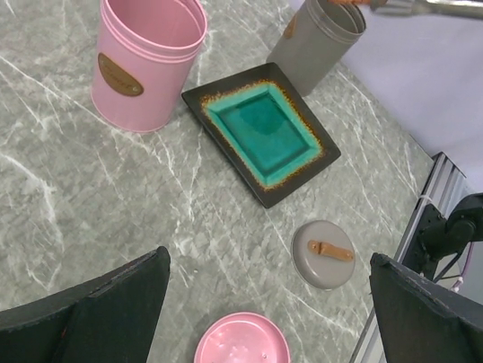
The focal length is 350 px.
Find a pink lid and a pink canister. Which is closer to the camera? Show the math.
Pink lid: pixel (242, 359), depth ~ 42.0 cm
Pink canister: pixel (135, 66), depth ~ 36.5 cm
Comparison: 36.5 < 42.0
Closer to the camera: pink canister
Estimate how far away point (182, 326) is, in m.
0.410
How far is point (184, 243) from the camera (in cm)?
44.7
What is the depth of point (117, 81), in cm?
38.8
